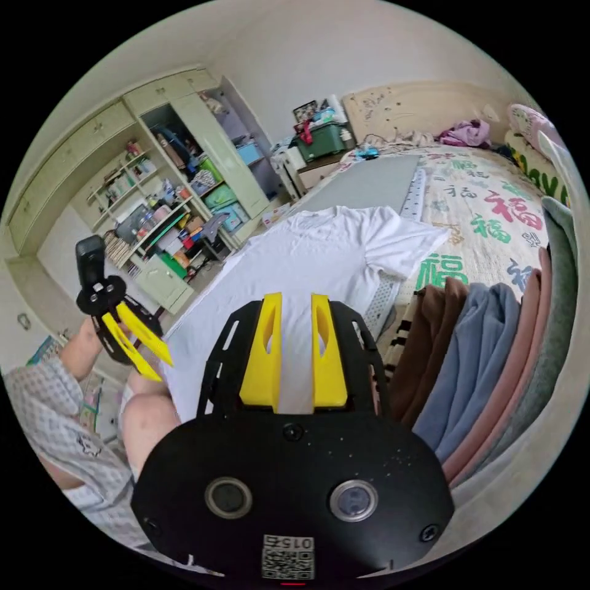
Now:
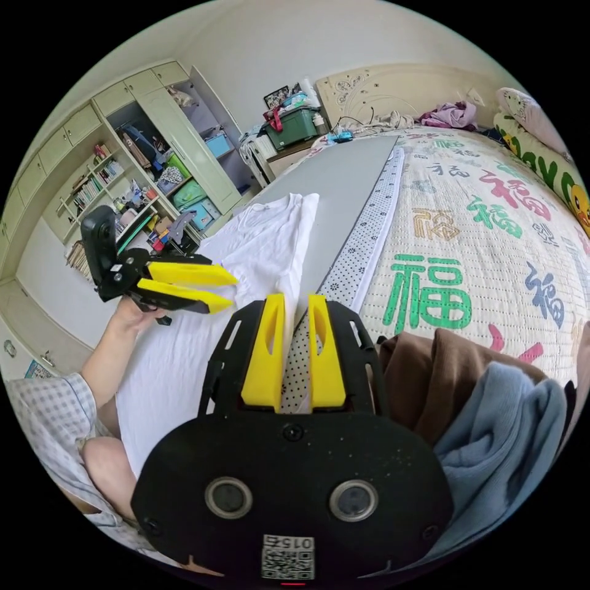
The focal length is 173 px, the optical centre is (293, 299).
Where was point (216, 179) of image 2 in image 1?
[246, 185]
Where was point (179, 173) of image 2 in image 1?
[211, 176]
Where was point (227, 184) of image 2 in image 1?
[256, 190]
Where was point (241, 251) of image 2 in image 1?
[302, 247]
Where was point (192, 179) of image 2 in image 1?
[223, 183]
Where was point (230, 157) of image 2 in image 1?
[259, 165]
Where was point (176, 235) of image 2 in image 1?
[209, 234]
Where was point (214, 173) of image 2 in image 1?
[244, 179]
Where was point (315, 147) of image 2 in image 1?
[344, 162]
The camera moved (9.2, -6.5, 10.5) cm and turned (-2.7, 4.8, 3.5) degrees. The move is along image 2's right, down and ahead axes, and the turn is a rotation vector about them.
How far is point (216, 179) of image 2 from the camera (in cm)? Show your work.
Same point in image 1: (246, 185)
Lens distortion: too large to triangulate
Depth ≈ 187.7 cm
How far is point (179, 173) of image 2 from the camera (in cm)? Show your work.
Same point in image 1: (211, 176)
Lens distortion: too large to triangulate
Depth ≈ 151.3 cm
